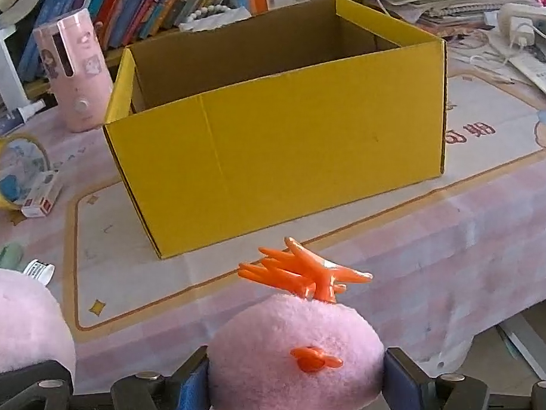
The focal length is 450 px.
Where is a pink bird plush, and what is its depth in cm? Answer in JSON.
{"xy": [295, 364], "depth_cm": 11.1}
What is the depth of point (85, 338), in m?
0.281
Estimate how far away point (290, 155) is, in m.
0.301
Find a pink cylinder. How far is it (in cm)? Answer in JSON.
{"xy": [70, 51], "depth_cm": 47.4}
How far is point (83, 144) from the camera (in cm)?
52.0
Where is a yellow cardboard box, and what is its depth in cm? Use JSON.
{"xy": [295, 111], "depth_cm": 28.0}
